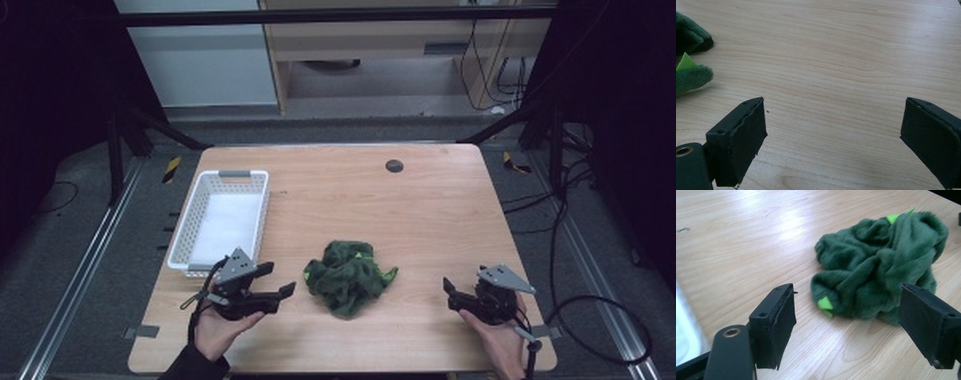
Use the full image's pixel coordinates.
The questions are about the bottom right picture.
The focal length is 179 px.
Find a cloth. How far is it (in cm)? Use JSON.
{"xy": [878, 271], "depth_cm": 17.5}
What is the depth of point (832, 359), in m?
0.179
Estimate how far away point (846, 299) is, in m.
0.193
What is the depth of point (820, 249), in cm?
23.6
